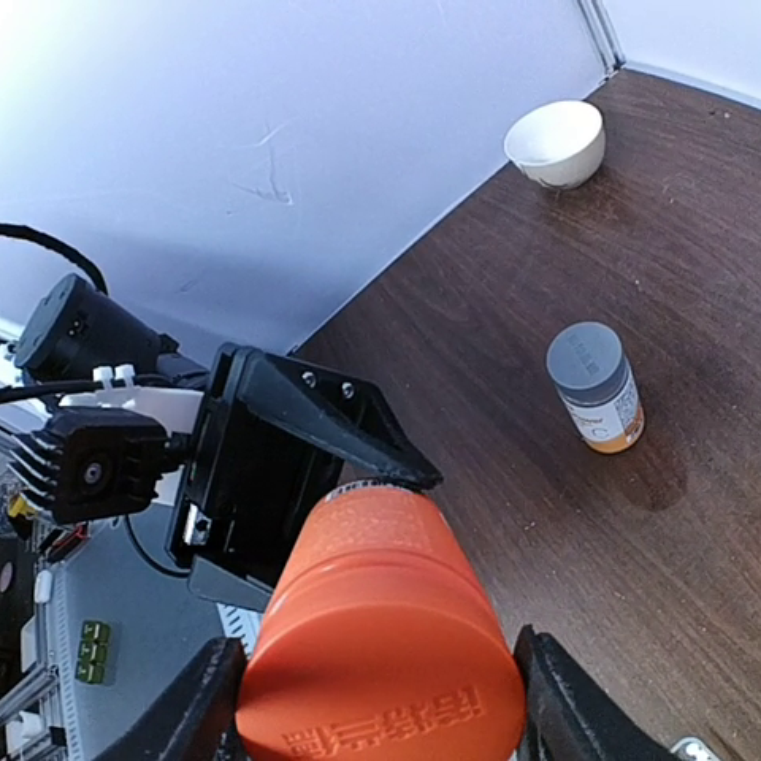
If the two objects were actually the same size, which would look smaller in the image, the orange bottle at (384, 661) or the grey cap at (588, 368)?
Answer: The grey cap
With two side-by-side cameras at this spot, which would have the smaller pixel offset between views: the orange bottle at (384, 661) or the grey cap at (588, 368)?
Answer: The grey cap
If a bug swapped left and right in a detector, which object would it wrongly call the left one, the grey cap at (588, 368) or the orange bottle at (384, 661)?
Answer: The grey cap
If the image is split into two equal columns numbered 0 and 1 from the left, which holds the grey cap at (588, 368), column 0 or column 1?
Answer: Column 1
